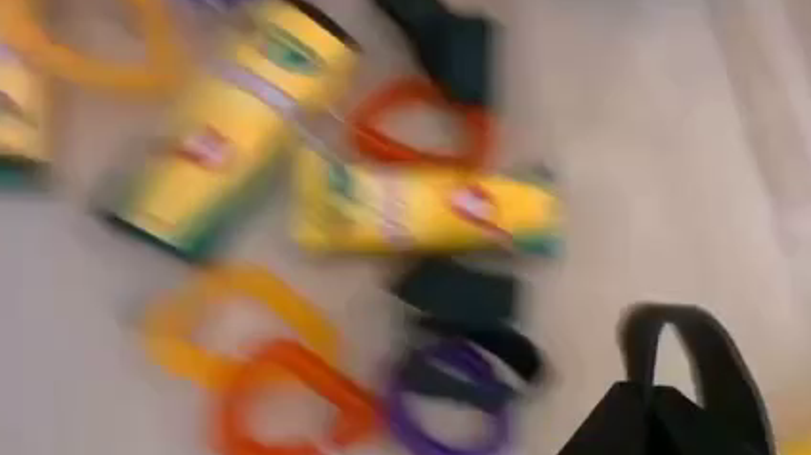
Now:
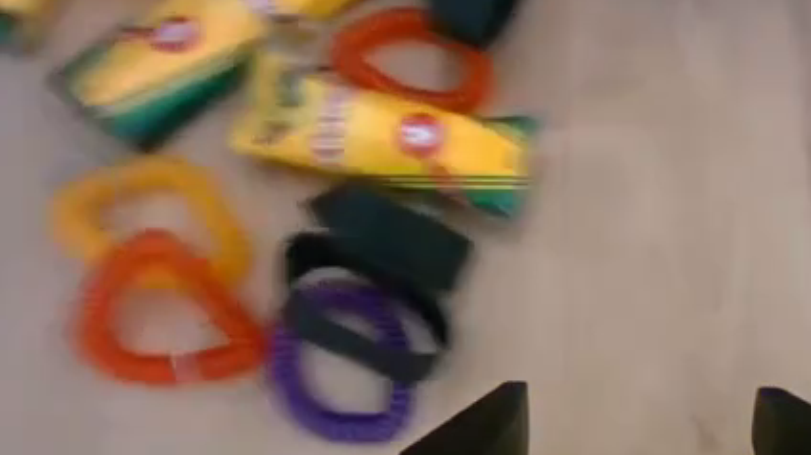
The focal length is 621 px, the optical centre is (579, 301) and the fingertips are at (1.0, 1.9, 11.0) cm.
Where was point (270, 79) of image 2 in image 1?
[318, 176]
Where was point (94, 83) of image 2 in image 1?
[155, 209]
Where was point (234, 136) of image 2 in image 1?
[294, 235]
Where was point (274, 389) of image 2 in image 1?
[402, 445]
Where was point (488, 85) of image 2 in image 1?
[494, 137]
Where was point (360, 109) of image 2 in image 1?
[411, 191]
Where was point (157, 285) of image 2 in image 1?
[277, 385]
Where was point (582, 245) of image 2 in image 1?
[608, 261]
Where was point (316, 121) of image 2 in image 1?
[378, 209]
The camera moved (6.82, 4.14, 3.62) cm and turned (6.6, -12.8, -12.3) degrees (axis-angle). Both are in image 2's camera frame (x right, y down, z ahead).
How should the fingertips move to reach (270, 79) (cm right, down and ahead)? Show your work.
Same point in image 1: (318, 176)
Lens distortion: small
Corrected for the turn = (318, 176) rotated by (-6.6, 12.8, 12.3) degrees = (494, 220)
Shift in x = 494 - 270 = 224 px
Pixels from centre = 494 - 579 = -85 px
Depth = (focal length * move right - pixels from centre * move ahead) / shift = (621 * 6.82 - (-85) * 3.62) / 224 = (4235.22 - (-307.7)) / 224 = 4542.92 / 224 = 20.3 cm
Right of the camera ≈ -10.2 cm
Down from the camera ≈ -7.4 cm
From the fingertips = (right, down, depth) - fingertips = (-10.2, -7.4, 20.3) - (1.0, 1.9, 11.0) = (-11.2, -9.3, 9.3) cm
Would closing now pinch that exact spot? no
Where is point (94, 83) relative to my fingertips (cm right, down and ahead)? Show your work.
Same point in image 1: (155, 209)
Lens distortion: small
Corrected for the turn = (155, 209) rotated by (-6.6, 12.8, 12.3) degrees = (356, 224)
Shift in x = 356 - 94 = 262 px
Pixels from centre = 356 - 579 = -223 px
Depth = (focal length * move right - pixels from centre * move ahead) / shift = (621 * 6.82 - (-223) * 3.62) / 262 = (4235.22 - (-807.26)) / 262 = 5042.48 / 262 = 19.2 cm
Right of the camera ≈ -15.2 cm
Down from the camera ≈ -6.9 cm
From the fingertips = (right, down, depth) - fingertips = (-15.2, -6.9, 19.2) - (1.0, 1.9, 11.0) = (-16.2, -8.8, 8.2) cm
Would closing now pinch that exact spot? no
